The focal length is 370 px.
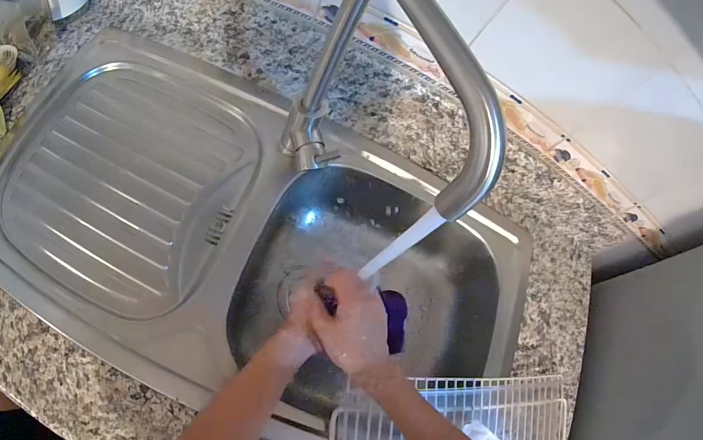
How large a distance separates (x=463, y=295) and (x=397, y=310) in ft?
0.47

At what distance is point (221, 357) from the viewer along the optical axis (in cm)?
38.3

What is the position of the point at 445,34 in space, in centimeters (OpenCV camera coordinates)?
(5.8, -12.0, 21.2)

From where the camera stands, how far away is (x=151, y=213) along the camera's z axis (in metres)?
0.43

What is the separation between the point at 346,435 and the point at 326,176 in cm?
34.7

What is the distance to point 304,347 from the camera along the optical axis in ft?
1.30

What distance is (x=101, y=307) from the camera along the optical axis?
0.36 m

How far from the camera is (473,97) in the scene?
0.673 feet

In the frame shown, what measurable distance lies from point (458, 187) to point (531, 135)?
360mm

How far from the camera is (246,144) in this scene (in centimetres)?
50.9

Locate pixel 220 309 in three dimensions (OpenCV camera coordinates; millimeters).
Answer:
(-155, 102, 408)

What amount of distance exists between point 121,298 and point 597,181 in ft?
2.34

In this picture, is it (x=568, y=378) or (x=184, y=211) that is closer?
(x=184, y=211)

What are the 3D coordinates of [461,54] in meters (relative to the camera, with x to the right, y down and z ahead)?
(0.066, -0.104, 0.208)

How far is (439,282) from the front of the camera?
616mm

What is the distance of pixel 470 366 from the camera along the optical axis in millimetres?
551

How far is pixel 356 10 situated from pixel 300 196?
278 mm

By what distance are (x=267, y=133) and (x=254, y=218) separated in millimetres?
132

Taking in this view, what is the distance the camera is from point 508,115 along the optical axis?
19.52 inches
